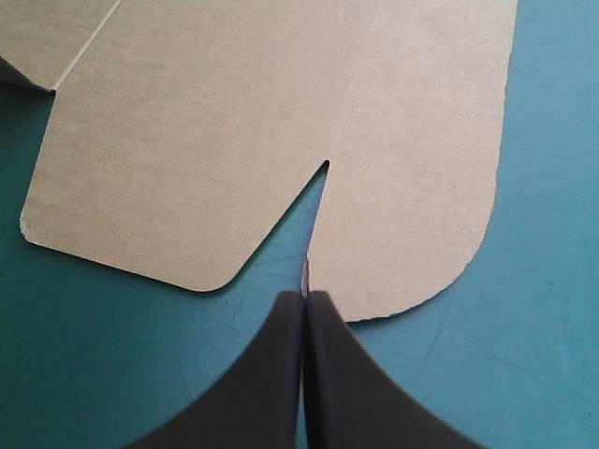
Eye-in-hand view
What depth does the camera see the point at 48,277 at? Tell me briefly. Close to 0.236 metres.
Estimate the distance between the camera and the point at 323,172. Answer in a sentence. That's 0.270 metres.
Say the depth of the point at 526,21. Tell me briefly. 0.344 metres.
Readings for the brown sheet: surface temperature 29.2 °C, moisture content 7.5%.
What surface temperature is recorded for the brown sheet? 29.2 °C
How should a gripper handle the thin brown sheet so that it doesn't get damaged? Grip it gently by an edge, away from the cut, and lift slowly so it doesn't bend or tear.
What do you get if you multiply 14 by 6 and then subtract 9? The result is 75, because 14 times 6 is 84 and 84 minus 9 is 75.
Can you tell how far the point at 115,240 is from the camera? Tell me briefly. Around 0.246 metres.
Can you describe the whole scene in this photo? A flat, light brown sheet that looks like cardboard lies on a teal-green surface, with a narrow V-shaped cut and rounded corners along its near edge. A dark, pointed shape rises from the bottom centre of the view towards the cut. Another brown piece or flap shows in the top left corner.
